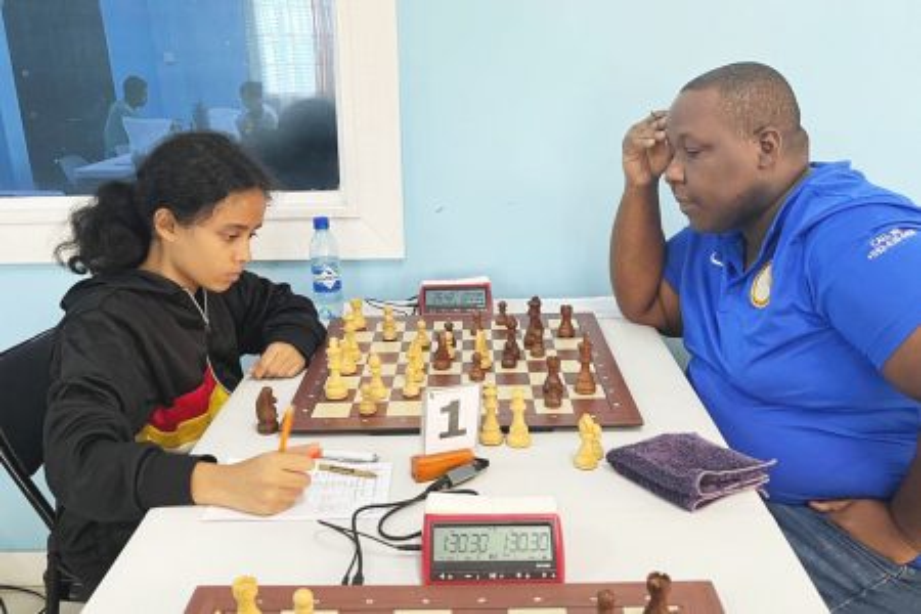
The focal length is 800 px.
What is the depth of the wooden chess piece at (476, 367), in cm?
146.5
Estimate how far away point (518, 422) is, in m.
1.230
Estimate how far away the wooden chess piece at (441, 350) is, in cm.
149.5
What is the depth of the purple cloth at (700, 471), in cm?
107.9
